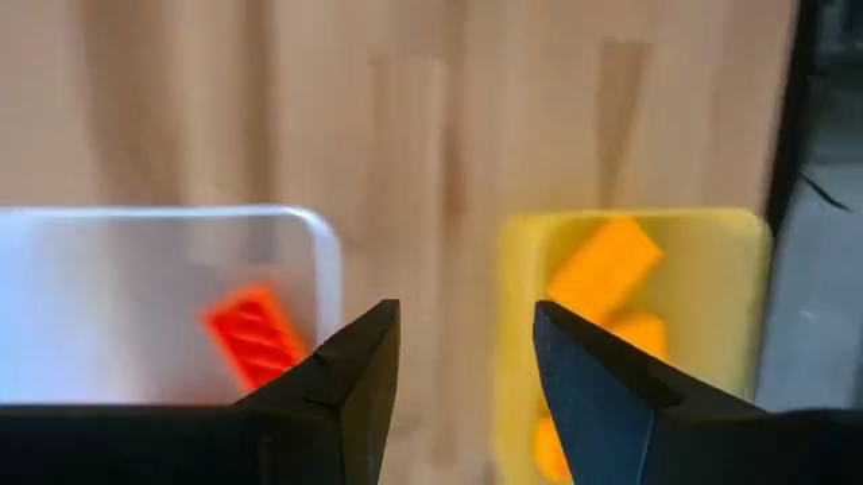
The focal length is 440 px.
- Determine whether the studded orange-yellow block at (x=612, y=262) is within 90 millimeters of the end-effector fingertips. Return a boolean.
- False
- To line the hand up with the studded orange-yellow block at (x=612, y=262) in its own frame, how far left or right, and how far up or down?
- 97 millimeters right, 43 millimeters down
